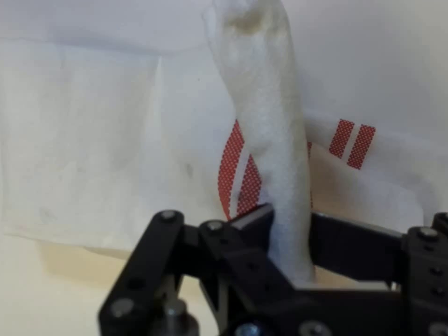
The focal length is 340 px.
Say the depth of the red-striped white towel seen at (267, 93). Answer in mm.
The camera is 143 millimeters from the red-striped white towel seen at (267, 93).
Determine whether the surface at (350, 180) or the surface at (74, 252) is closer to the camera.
Looks like the surface at (350, 180).
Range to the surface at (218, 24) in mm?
Close to 137 millimeters.
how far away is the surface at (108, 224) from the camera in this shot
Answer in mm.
272 millimeters, roughly.
